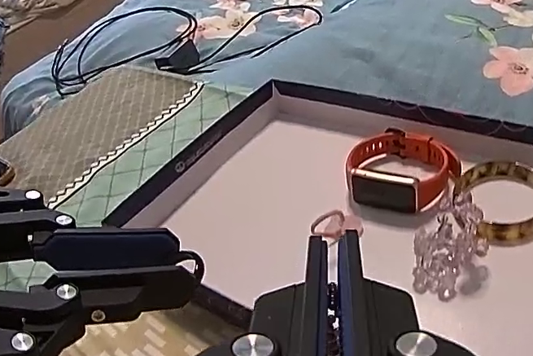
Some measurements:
Query: If air were blown at the orange watch from the photo's middle outward, which way would the orange watch be pushed, left or right?
Result: right
Query: If an object at the centre and the orange watch were listed from right to left, would the orange watch be listed after or before the centre object?
Result: before
